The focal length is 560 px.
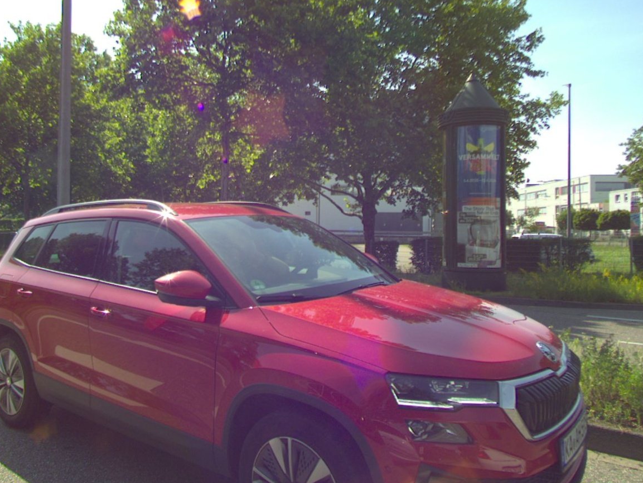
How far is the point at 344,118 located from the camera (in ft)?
64.0

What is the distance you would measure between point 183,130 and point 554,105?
16.9 meters

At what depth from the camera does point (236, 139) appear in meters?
18.9

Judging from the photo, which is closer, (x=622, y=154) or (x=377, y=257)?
(x=377, y=257)

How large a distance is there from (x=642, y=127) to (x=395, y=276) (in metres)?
86.0

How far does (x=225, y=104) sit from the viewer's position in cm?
1865

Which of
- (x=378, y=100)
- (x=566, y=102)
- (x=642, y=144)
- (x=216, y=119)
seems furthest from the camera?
(x=642, y=144)

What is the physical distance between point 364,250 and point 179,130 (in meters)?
18.6

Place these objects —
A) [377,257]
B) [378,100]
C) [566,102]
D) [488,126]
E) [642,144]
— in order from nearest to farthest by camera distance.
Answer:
[377,257] < [488,126] < [378,100] < [566,102] < [642,144]

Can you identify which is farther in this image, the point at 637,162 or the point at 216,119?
the point at 637,162

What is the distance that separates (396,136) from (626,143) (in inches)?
2697

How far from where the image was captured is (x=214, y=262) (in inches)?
153

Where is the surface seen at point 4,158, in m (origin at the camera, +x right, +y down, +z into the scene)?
(-17.07, -4.34, 27.89)

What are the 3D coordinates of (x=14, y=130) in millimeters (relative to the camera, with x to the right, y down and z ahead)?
(-14541, -5093, 24515)

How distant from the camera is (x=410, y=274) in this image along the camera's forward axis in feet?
12.4

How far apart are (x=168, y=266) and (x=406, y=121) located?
17.2 metres

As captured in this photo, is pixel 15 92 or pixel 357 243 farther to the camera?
pixel 15 92

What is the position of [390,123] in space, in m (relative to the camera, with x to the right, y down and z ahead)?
(2.23, -3.83, 18.89)

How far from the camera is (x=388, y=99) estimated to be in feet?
68.4

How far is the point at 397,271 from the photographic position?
374 cm

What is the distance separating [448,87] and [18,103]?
19.5 meters

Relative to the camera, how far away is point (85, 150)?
2471cm

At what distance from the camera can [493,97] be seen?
1415cm
